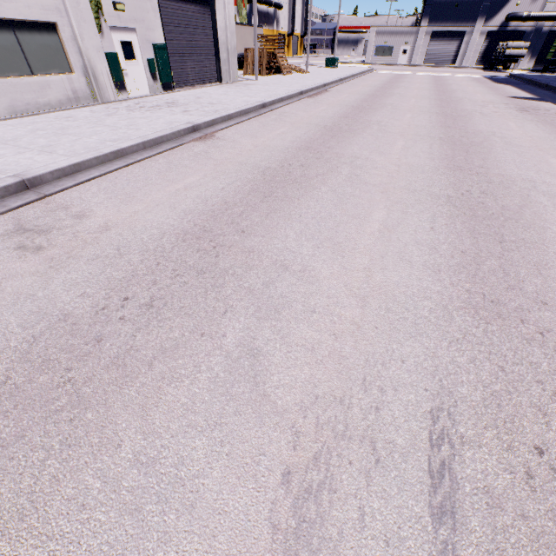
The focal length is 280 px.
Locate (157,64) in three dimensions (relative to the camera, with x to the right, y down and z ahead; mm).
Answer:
(-6022, -10675, 13914)

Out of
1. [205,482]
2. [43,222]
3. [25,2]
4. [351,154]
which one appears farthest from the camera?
[25,2]

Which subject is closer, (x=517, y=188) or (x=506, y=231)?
(x=506, y=231)

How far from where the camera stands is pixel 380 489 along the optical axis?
1747 millimetres

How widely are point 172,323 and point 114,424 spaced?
970mm

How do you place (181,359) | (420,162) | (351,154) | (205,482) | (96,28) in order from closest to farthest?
(205,482) → (181,359) → (420,162) → (351,154) → (96,28)

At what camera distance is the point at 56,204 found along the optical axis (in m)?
4.73

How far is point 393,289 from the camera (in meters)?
3.21

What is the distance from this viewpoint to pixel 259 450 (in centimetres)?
191

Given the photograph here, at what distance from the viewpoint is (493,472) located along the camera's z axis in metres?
1.83

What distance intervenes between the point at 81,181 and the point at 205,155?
2842mm

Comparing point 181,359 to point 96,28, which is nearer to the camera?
point 181,359

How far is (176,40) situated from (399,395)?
19.9 metres

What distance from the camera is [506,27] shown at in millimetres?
42344

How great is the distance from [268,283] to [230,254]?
77 cm

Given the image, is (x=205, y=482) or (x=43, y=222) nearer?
(x=205, y=482)

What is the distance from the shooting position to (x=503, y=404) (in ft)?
7.16

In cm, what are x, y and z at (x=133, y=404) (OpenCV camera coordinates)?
(-111, 97, 213)

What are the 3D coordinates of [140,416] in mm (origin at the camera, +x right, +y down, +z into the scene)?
(-1023, 1029, 2064)

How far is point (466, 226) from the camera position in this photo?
4.39 meters

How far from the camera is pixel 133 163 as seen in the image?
6.38m

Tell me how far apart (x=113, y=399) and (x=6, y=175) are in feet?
17.7

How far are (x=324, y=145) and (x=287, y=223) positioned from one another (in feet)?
15.6
